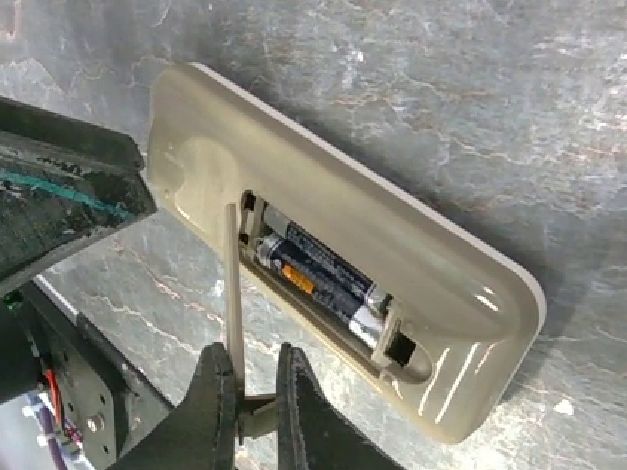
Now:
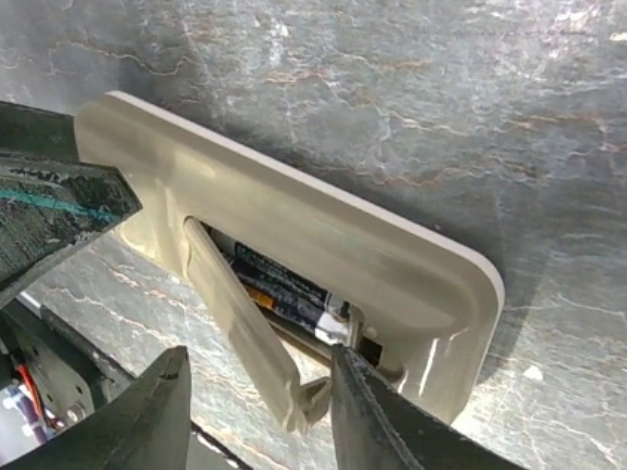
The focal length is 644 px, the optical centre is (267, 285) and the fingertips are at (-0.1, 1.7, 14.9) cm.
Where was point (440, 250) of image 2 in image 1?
[486, 258]
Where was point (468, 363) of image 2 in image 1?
[497, 380]
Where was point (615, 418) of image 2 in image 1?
out of view
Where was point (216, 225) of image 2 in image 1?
[273, 202]
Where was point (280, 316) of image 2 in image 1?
[317, 302]
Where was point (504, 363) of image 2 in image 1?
[535, 395]
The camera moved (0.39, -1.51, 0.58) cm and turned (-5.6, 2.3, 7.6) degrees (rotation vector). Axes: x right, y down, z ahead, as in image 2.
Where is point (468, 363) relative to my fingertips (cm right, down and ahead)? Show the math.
Match in image 1: (497, 380)
Lens distortion: small
Corrected for the turn = (497, 380) rotated by (5.6, -2.3, -7.6) degrees = (473, 287)
Disparity in y = 287 - 363 = -76 px
Pixels from centre = 287 - 285 = 2 px
Depth = (focal length * move down - pixels from centre * move ahead) / disparity = (644 * (-1.51) - 2 * 0.58) / (-76) = (-972.44 - 1.16) / (-76) = -973.6 / (-76) = 12.8 cm
Right of the camera = (x - centre x) * depth / focal length = (468 - 267) * 12.8 / 644 = 4.0 cm
Down from the camera = (y - centre y) * depth / focal length = (363 - 285) * 12.8 / 644 = 1.6 cm
From the fingertips = (right, down, depth) - fingertips = (4.0, 1.6, 12.8) - (-0.1, 1.7, 14.9) = (4.1, -0.1, -2.1) cm
Between the fingers? maybe
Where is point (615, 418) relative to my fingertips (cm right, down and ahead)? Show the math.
Match in image 1: out of view, so can't triangulate
Estimated depth ~ 13.5 cm
Right of the camera = (x - centre x) * depth / focal length = (615 - 267) * 13.5 / 644 = 7.3 cm
Down from the camera = (y - centre y) * depth / focal length = (418 - 285) * 13.5 / 644 = 2.8 cm
From the fingertips = (right, down, depth) - fingertips = (7.3, 2.8, 13.5) - (-0.1, 1.7, 14.9) = (7.4, 1.1, -1.4) cm
Between the fingers? no
